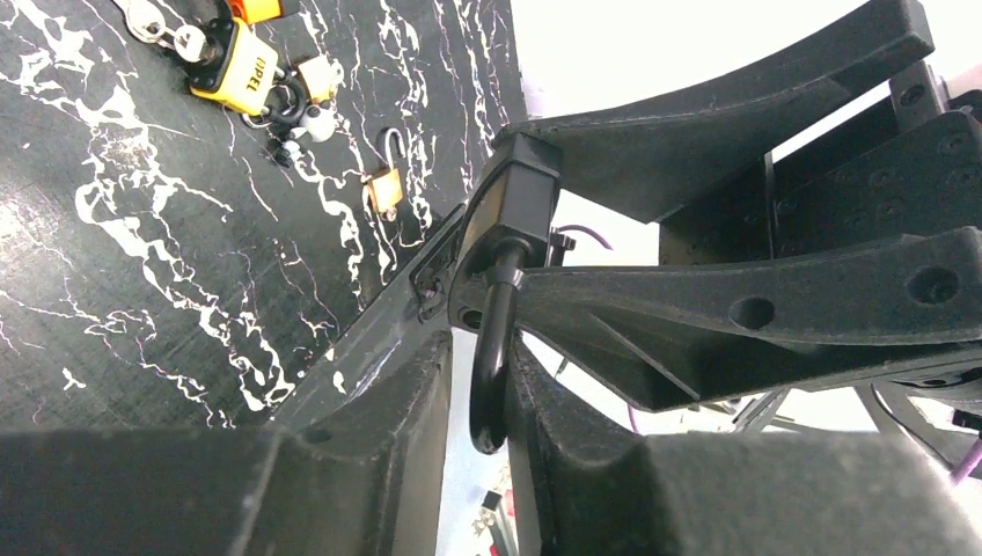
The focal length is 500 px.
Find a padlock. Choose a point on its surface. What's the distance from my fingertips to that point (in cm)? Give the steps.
Where the fingertips would meet: at (473, 342), depth ≈ 14.9 cm
Padlock: at (383, 184), depth ≈ 45.8 cm
Forward = object depth - fingertip depth = 45.8 - 14.9 = 30.9 cm
Right of the fingertips ≈ -8.7 cm
Down from the fingertips ≈ -10.7 cm
Straight-line distance = sqrt(forward^2 + right^2 + down^2) = sqrt(30.9^2 + (-8.7)^2 + (-10.7)^2) = 33.8 cm
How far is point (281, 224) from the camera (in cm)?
38.0
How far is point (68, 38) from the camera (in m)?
0.245
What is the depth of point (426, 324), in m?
0.589
